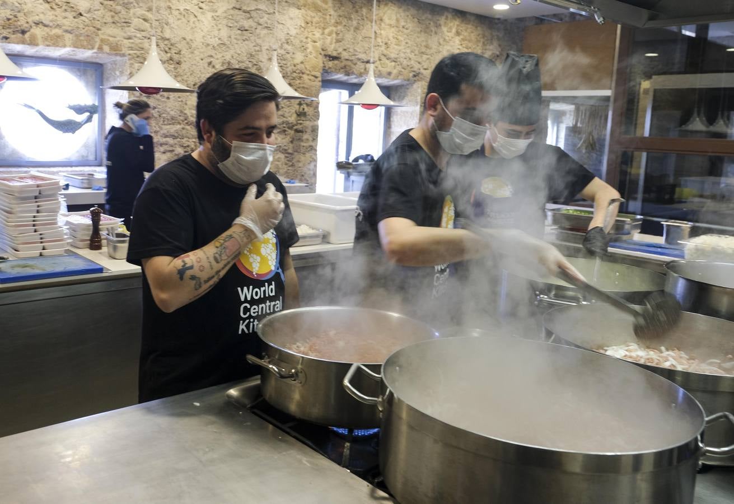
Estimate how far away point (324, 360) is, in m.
1.083
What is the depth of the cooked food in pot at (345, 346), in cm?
138.3
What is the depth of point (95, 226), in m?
3.379
